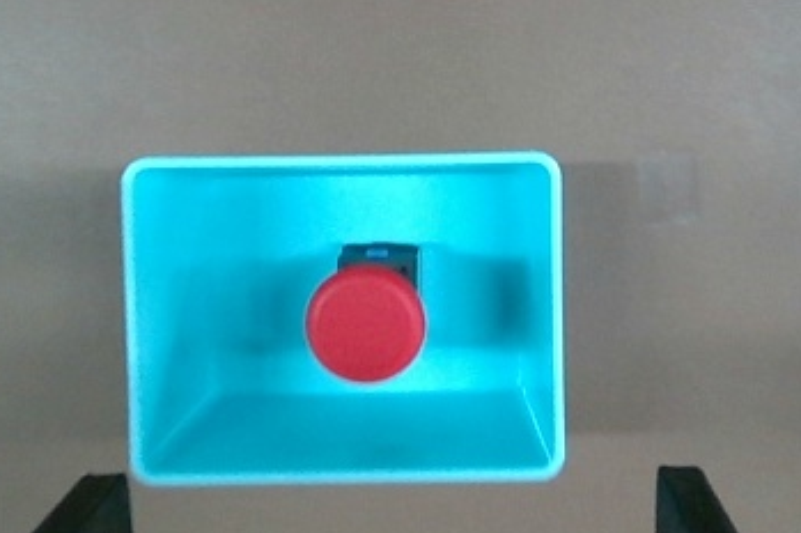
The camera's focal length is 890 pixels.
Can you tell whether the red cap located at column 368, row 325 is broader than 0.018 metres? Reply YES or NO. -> YES
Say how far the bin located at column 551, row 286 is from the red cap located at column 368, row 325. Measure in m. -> 0.061 metres
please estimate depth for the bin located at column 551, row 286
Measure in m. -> 0.293 metres
